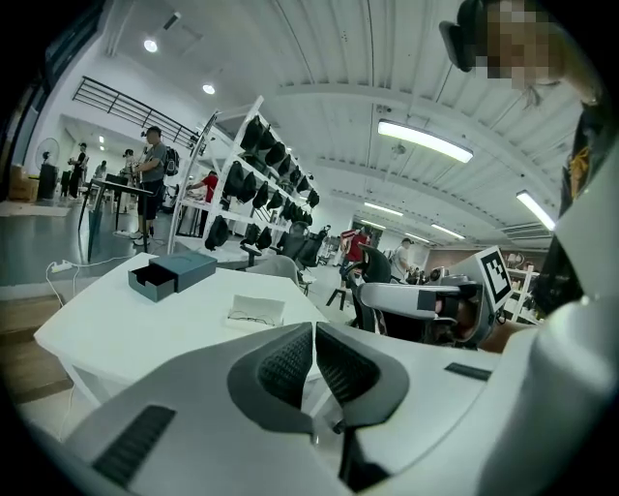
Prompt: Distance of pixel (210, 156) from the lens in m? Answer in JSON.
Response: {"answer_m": 0.95}

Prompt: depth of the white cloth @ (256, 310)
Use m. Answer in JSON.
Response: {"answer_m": 0.44}

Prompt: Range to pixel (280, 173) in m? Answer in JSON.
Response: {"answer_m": 1.48}

